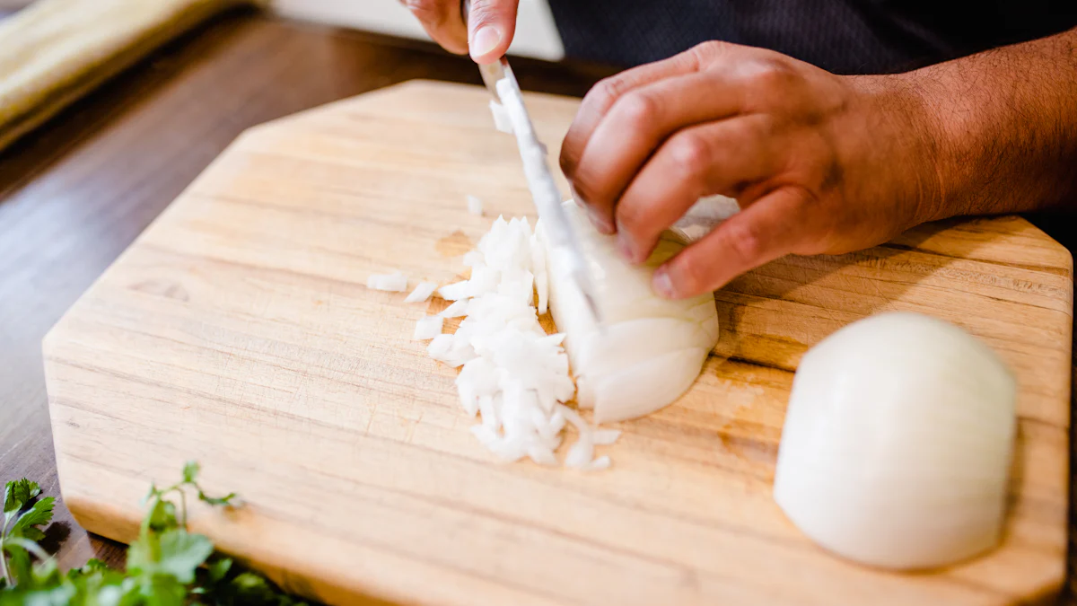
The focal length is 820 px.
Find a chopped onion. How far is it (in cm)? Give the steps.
Location: (899, 443)
Edges: (879, 565), (916, 315)
Span in pixels = √((916 - 879)² + (565 - 315)²) = 253 px
True span ≈ 7.3 cm
Distance = focal length × true span / span in pixels = 820 × 7.3 / 253 = 23.7 cm
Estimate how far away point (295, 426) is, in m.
0.289
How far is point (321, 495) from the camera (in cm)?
26.8
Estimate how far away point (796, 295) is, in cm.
31.4
